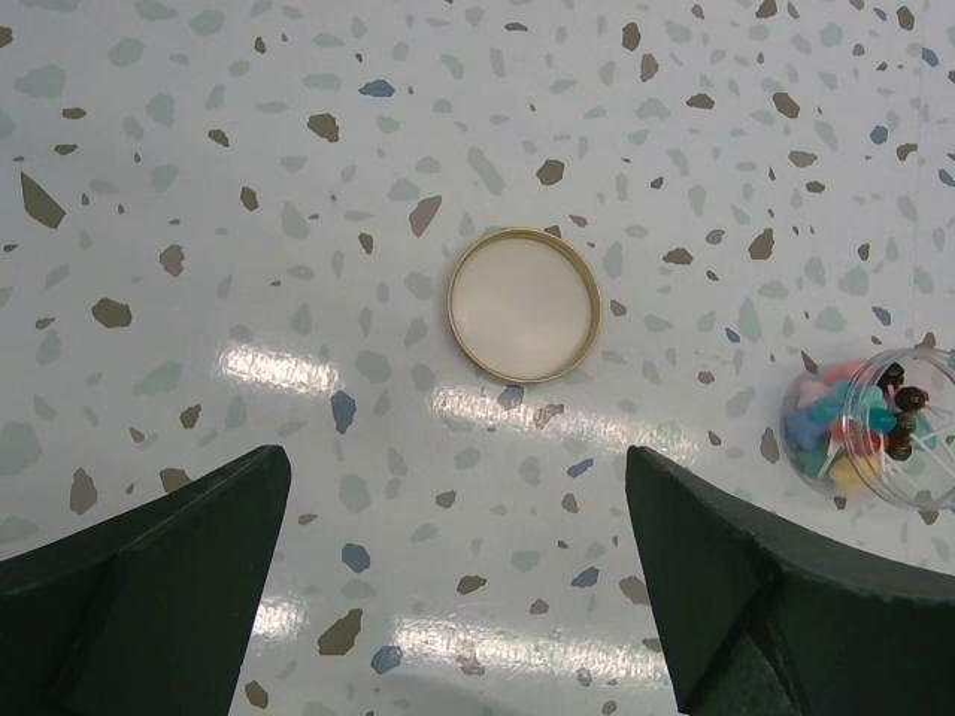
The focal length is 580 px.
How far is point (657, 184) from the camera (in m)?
0.353
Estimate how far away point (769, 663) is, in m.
0.076
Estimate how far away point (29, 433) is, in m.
0.272
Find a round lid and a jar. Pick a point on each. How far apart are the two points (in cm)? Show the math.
Round lid: pixel (523, 294), depth ≈ 32.5 cm
Jar: pixel (867, 425), depth ≈ 30.8 cm
Offset in the image plane ≈ 19.7 cm
Depth offset = 32.5 - 30.8 = 1.7 cm
Distance = √(offset in the image plane² + depth offset²) = √(19.7² + 1.7²) = 19.8 cm
